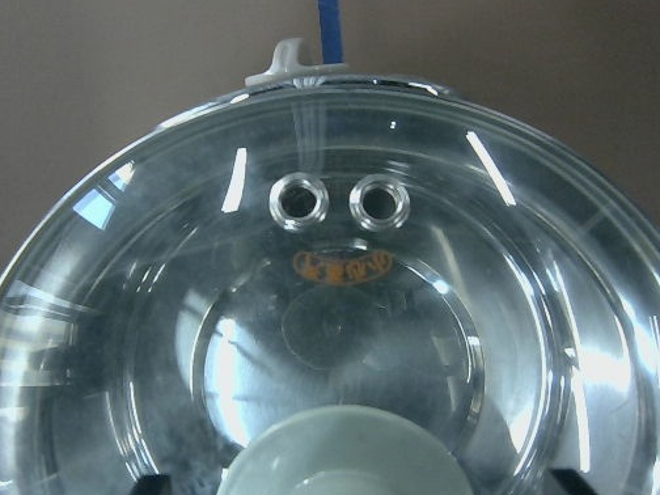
**pointing at the lid near (529, 290): required horizontal and vertical move
Answer in metres.**
0.081 metres to the right, 0.038 metres up.

**Along the direction of approach, how far does the lid near (529, 290) lie ahead of the tips in metres?**
0.096 metres.

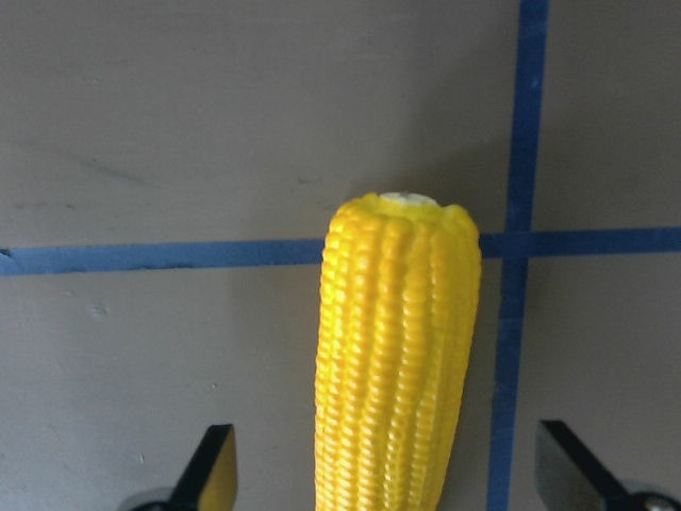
**pointing at the corn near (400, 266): required horizontal and vertical move
Answer in metres.**
0.004 metres to the right, 0.057 metres up.

